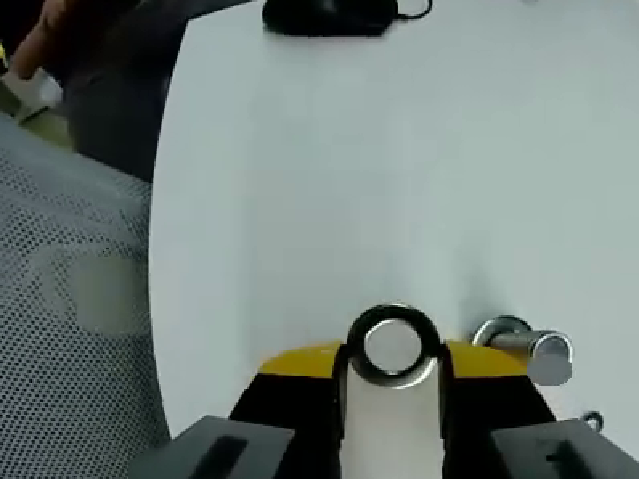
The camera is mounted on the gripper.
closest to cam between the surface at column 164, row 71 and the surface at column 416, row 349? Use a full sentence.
The surface at column 164, row 71 and the surface at column 416, row 349 differ in depth, and the closer of them is the surface at column 416, row 349.

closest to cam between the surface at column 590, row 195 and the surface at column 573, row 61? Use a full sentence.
The surface at column 590, row 195 and the surface at column 573, row 61 differ in depth, and the closer of them is the surface at column 590, row 195.

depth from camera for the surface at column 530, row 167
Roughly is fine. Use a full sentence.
The z-distance from the camera to the surface at column 530, row 167 is 18 centimetres.

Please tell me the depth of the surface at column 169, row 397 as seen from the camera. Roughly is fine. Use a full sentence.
The surface at column 169, row 397 lies at roughly 18 centimetres from the camera.

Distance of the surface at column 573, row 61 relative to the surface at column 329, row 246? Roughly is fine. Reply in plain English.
Straight-line distance, the surface at column 329, row 246 to the surface at column 573, row 61: 25 centimetres.

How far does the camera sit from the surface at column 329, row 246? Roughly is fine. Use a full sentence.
In camera coordinates, the surface at column 329, row 246 has a depth of 19 centimetres.

